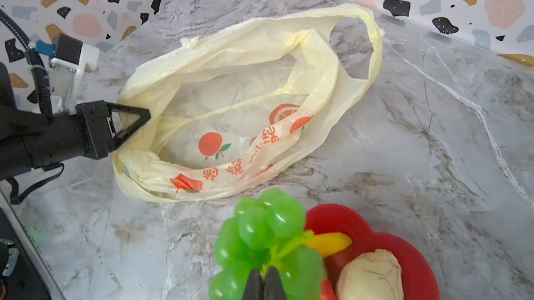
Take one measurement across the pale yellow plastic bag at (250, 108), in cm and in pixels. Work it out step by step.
Real span ~ 21.4 cm
Edges: (227, 28), (271, 178)
Span in the image = sqrt((271 - 227)**2 + (178 - 28)**2) = 156 px
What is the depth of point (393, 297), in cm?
26.2
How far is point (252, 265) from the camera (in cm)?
11.0
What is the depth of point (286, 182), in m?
0.40
